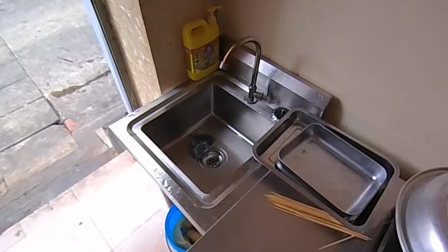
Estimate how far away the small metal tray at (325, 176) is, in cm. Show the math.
Edge pixels: (291, 140), (372, 199)
Physical size ≈ 28.7 cm
Size in the image = √((372 - 291)² + (199 - 140)²) = 100 px
Focal length ≈ 260 px
Distance from the camera = focal length · physical size / size in the image = 260 · 28.7 / 100 = 74.6 cm
